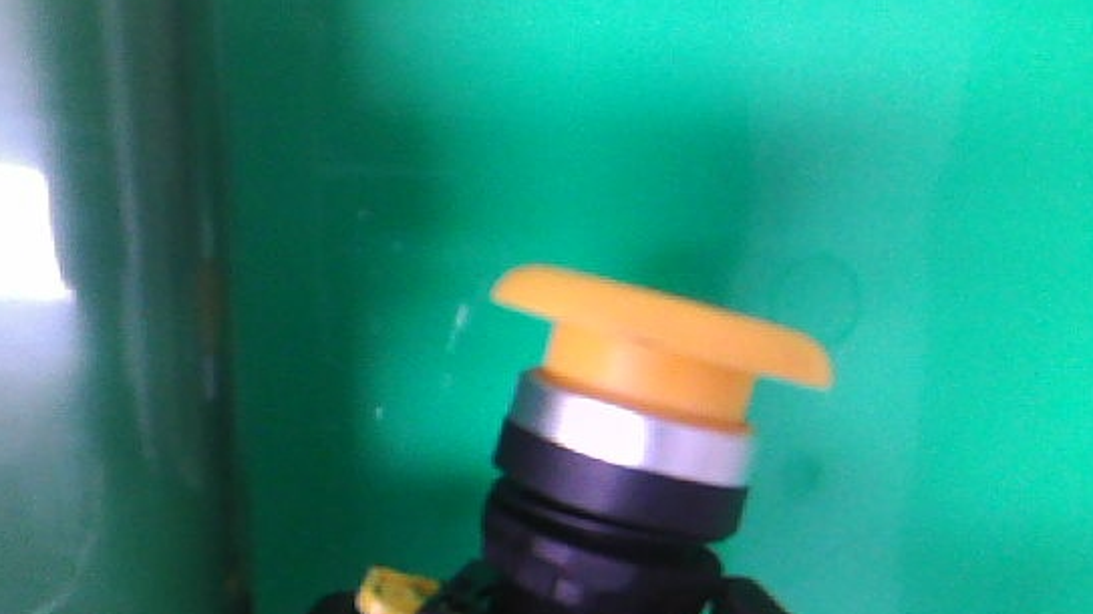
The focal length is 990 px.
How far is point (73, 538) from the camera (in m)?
0.09
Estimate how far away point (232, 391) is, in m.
0.11
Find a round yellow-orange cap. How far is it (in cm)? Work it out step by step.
Location: (671, 357)
Opposite edges: (643, 408), (672, 296)
Apparent span = √((672 - 643)² + (408 - 296)²) = 116 px
Physical span ≈ 1.1 cm
Depth = focal length · physical span / apparent span = 990 · 1.1 / 116 = 9.4 cm
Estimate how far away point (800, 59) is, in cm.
15.7
